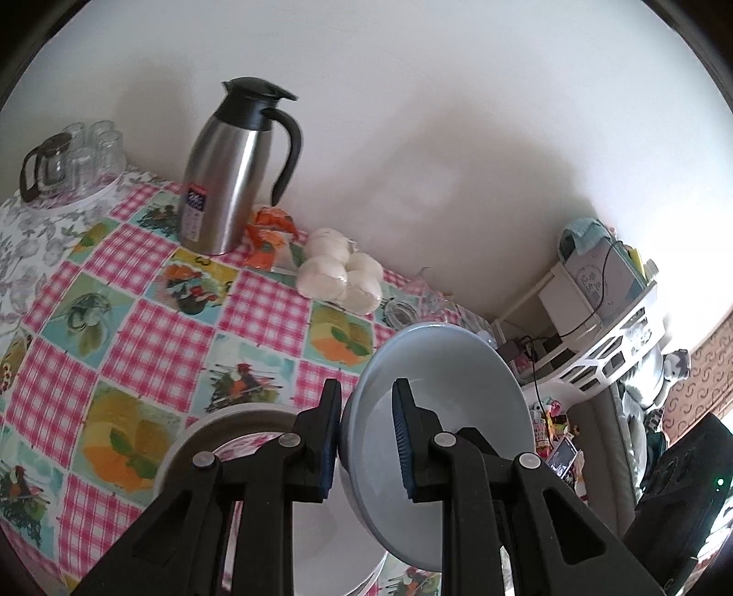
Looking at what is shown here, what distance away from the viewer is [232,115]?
10.31 inches

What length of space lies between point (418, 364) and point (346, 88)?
19.70 inches

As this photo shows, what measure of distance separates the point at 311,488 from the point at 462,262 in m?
0.70

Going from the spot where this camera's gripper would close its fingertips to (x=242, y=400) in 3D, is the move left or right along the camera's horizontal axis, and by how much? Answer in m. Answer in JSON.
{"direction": "left", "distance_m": 0.147}

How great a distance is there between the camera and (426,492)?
65mm

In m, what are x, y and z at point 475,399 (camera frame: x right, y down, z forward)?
(0.066, 0.050, 0.153)

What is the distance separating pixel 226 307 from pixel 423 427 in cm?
35.6

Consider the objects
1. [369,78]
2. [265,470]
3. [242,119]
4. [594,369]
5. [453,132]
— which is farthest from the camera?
[594,369]

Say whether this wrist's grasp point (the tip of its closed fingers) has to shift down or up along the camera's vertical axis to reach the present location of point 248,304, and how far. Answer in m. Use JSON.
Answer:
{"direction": "up", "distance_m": 0.050}

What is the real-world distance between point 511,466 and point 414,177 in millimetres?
565

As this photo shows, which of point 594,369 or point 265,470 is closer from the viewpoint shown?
point 265,470

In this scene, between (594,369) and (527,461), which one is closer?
(527,461)

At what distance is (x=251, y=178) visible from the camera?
346 millimetres

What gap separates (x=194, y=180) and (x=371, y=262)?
0.32 meters

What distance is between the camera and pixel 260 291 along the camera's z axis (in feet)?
1.35

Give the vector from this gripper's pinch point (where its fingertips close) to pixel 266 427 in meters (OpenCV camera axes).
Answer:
(-0.095, 0.074, 0.115)

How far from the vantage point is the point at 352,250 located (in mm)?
500

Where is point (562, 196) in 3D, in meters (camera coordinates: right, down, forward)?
(0.492, -0.295, 0.530)

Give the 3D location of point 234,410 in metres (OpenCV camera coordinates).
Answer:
(-0.122, 0.089, 0.233)

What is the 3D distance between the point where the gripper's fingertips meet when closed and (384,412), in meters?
0.02

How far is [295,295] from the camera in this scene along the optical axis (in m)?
0.45

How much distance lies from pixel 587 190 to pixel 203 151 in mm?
835

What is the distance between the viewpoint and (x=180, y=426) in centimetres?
24.2

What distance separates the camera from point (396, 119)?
433 mm

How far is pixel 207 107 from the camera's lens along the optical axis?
1.209ft

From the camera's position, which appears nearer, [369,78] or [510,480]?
[510,480]

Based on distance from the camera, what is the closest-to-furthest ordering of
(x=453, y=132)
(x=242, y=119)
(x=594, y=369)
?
(x=242, y=119), (x=453, y=132), (x=594, y=369)
